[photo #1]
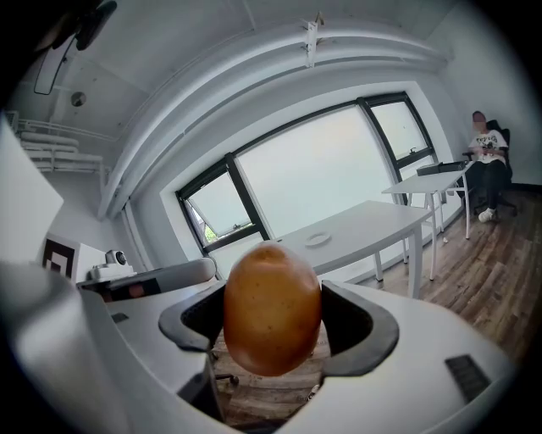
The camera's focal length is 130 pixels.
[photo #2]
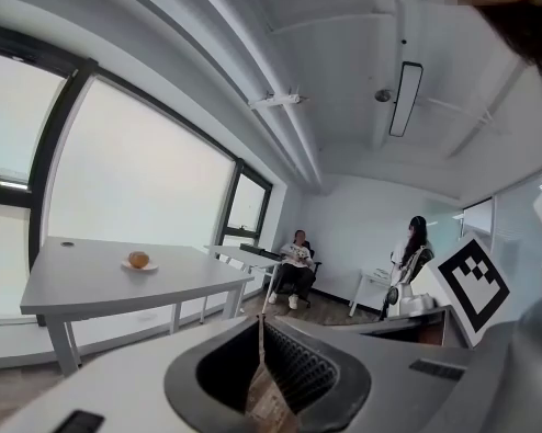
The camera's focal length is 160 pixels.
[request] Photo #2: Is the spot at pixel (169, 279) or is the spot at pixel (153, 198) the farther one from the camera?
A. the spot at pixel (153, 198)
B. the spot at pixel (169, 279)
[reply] A
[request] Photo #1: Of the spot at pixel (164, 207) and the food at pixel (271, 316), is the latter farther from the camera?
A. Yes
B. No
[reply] B
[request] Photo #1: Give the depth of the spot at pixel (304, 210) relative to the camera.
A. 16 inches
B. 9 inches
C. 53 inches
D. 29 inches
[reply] C
